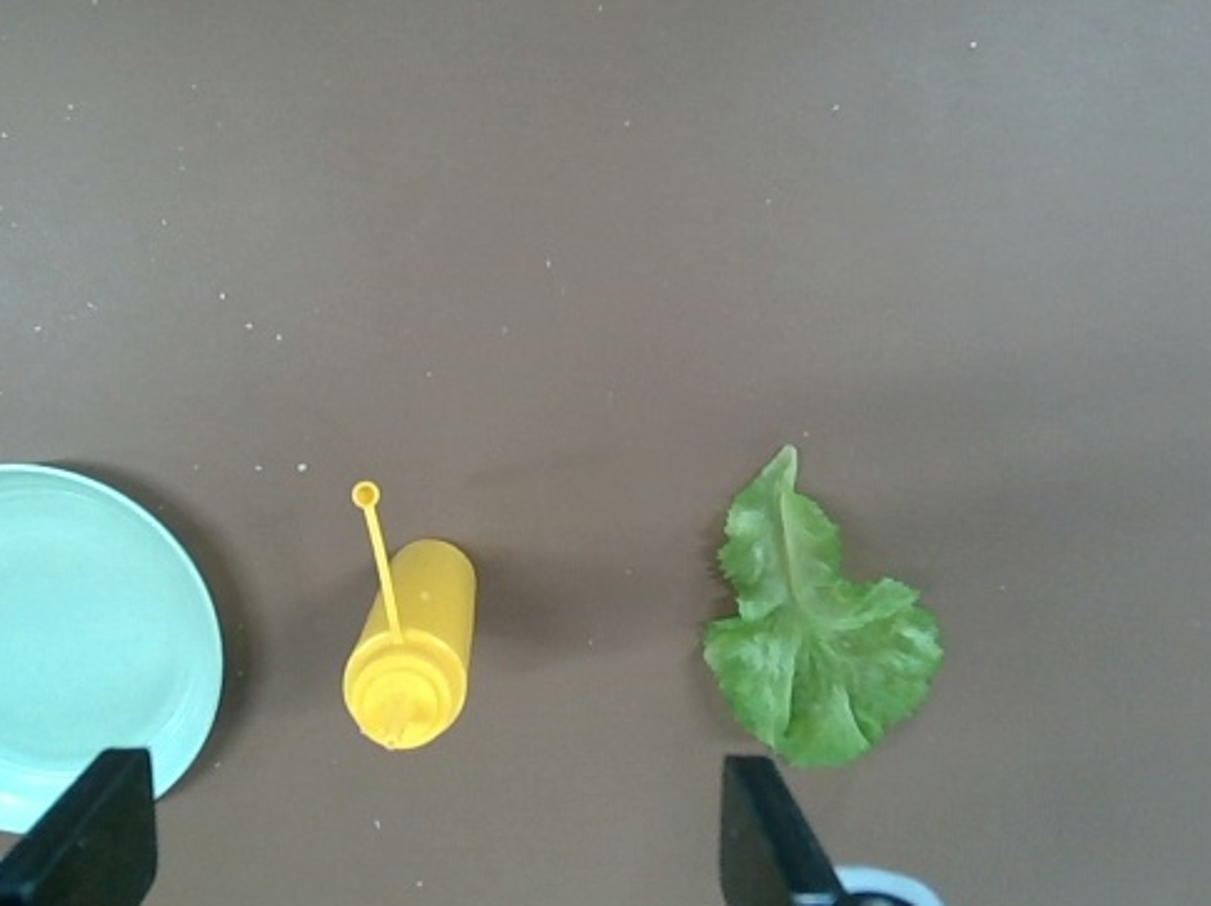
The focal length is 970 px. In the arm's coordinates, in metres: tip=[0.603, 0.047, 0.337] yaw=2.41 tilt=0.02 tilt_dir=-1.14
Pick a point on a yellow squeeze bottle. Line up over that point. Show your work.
Yellow squeeze bottle: pixel (408, 670)
Spot straight below the gripper: (497, 471)
Offset right in the image ≈ -0.030 m
Offset up in the image ≈ -0.051 m
Image right, in the arm's axes = (cos(yaw), sin(yaw)) = (cos(2.41), sin(2.41)) = (-0.744, 0.668)
Image up, in the arm's axes = (-sin(yaw), cos(yaw)) = (-0.668, -0.744)
Move = offset right * image right + offset up * image up = -0.030 * (-0.744, 0.668) + (-0.051) * (-0.668, -0.744) = (0.056, 0.018) m
New position = tip + move = (0.603, 0.047) + (0.056, 0.018) = (0.659, 0.065) m
Distance to move = sqrt(0.056^2 + 0.018^2) = 0.059 m
Lined up already (within 0.02 m)? 0.059 >= 0.02, so no
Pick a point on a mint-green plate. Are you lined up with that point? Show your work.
Mint-green plate: pixel (31, 627)
Spot straight below the gripper: (497, 471)
Offset right in the image ≈ -0.248 m
Offset up in the image ≈ -0.080 m
Image right, in the arm's axes = (cos(yaw), sin(yaw)) = (cos(2.41), sin(2.41)) = (-0.744, 0.668)
Image up, in the arm's axes = (-sin(yaw), cos(yaw)) = (-0.668, -0.744)
Move = offset right * image right + offset up * image up = -0.248 * (-0.744, 0.668) + (-0.080) * (-0.668, -0.744) = (0.238, -0.106) m
New position = tip + move = (0.603, 0.047) + (0.238, -0.106) = (0.841, -0.059) m
Distance to move = sqrt(0.238^2 + (-0.106)^2) = 0.261 m
Lined up (within 0.02 m)? 0.261 >= 0.02, so no
